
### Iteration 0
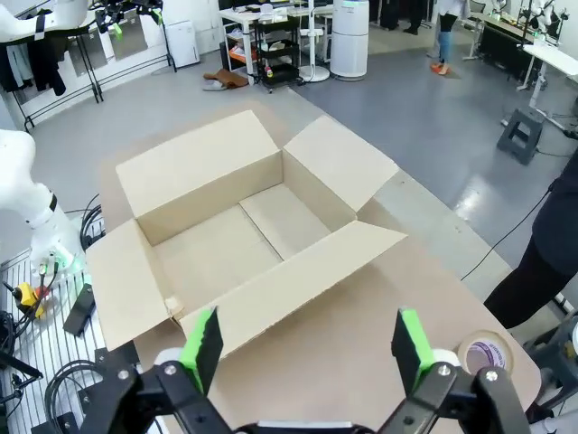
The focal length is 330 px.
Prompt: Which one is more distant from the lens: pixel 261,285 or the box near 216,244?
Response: the box near 216,244

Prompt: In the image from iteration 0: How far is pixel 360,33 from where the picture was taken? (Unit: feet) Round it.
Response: about 9 ft


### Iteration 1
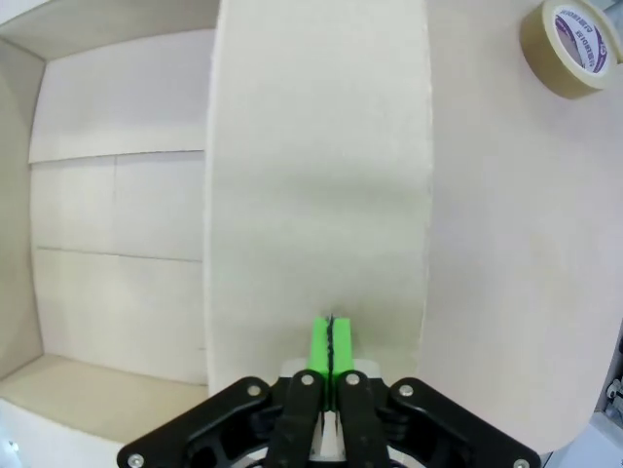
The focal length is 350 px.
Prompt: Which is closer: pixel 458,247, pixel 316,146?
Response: pixel 316,146

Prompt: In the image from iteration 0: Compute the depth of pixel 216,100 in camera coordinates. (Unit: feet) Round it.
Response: about 9 ft

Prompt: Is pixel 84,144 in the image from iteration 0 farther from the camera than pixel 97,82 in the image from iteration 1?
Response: yes

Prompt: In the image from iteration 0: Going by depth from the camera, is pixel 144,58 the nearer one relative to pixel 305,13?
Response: no

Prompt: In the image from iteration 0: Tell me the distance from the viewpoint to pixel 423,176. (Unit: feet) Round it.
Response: about 7 ft

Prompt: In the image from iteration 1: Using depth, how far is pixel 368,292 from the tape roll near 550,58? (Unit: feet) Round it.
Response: about 1 ft

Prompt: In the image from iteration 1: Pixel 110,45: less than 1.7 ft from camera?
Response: yes

